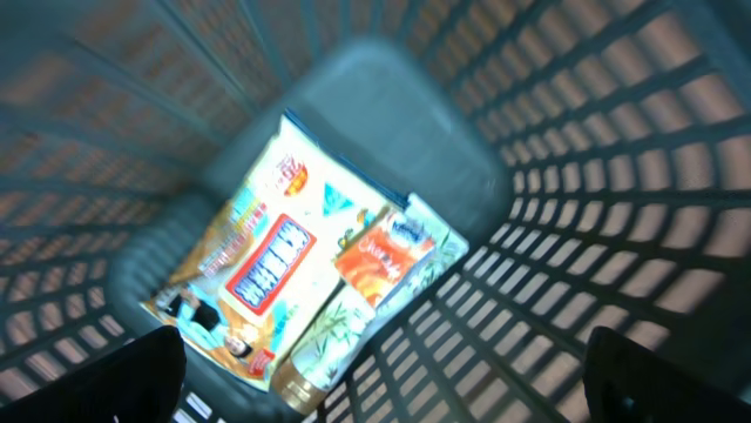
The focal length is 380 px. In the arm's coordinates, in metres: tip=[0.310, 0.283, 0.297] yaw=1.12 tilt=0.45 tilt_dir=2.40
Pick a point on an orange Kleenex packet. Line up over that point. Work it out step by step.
Orange Kleenex packet: at (390, 252)
Going straight down, the gripper lands at: (337, 244)
Offset right in the image ≈ 0.043 m
Offset up in the image ≈ -0.005 m
Image right, in the arm's axes = (cos(yaw), sin(yaw)) = (cos(1.12), sin(1.12)) = (0.436, 0.900)
Image up, in the arm's axes = (-sin(yaw), cos(yaw)) = (-0.900, 0.436)
Move = offset right × image right + offset up × image up = 0.043 × (0.436, 0.900) + (-0.005) × (-0.900, 0.436) = (0.023, 0.037) m
New position = tip + move = (0.310, 0.283) + (0.023, 0.037) = (0.333, 0.320) m
Distance to move = √(0.023² + 0.037²) = 0.044 m
Lined up to begin with (within 0.02 m)? 0.044 ≥ 0.02, so no
